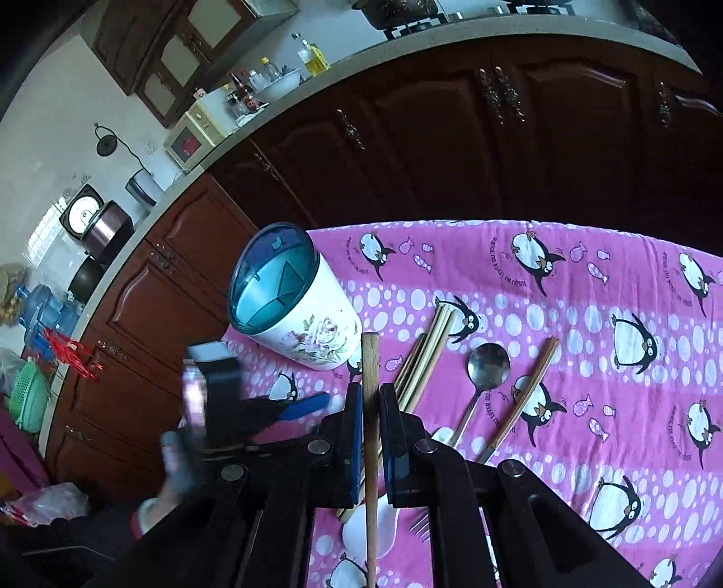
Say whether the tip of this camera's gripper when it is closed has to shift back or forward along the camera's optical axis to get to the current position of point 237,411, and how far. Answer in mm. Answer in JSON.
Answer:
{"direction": "forward", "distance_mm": 22}

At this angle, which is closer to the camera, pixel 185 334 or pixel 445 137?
pixel 445 137

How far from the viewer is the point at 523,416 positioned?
7.71 inches

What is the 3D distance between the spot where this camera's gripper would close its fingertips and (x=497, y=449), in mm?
141

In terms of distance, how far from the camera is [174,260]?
0.952 meters

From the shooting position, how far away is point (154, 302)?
2.981 feet

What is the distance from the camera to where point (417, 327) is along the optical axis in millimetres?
295

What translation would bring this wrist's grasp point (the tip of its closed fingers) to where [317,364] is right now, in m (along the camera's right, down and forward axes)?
(-0.054, 0.011, 0.178)

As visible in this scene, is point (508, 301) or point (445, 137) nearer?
point (508, 301)

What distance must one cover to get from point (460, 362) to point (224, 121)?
4.750 feet

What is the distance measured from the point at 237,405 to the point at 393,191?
2.651 feet

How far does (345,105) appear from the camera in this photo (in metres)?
0.576

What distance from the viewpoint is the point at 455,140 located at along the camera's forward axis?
562 millimetres

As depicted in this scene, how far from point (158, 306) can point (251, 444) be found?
110.2 centimetres

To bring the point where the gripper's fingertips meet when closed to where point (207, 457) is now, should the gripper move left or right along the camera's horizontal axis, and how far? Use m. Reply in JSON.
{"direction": "left", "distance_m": 0.097}

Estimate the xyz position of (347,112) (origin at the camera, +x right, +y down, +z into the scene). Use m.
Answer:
(-0.045, -0.561, 0.594)

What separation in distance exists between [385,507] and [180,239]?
121.3 centimetres

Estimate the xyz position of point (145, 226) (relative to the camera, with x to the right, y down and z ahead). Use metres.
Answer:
(-0.877, -0.379, 0.811)

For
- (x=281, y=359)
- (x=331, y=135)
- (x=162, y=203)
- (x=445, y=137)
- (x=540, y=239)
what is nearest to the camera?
(x=540, y=239)

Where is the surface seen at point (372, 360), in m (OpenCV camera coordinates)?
(0.003, 0.016, 0.116)

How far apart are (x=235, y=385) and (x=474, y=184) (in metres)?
0.752

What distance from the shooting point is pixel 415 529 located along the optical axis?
18.0 cm

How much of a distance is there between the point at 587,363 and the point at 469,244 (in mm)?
168

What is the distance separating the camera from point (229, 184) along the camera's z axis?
1030 mm

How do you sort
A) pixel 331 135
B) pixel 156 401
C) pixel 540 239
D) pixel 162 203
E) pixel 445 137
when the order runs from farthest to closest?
pixel 156 401, pixel 162 203, pixel 331 135, pixel 445 137, pixel 540 239

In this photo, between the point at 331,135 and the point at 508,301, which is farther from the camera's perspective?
the point at 331,135

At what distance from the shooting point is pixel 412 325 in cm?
29.8
